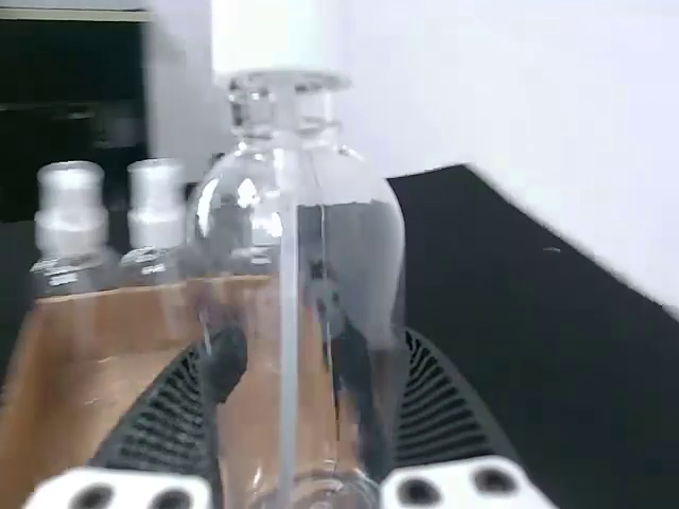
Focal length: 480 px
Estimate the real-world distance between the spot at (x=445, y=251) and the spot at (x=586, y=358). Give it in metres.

0.151m

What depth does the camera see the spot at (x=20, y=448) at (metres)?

0.219m

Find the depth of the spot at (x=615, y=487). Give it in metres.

0.277m

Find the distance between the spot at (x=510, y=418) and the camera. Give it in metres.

0.311m

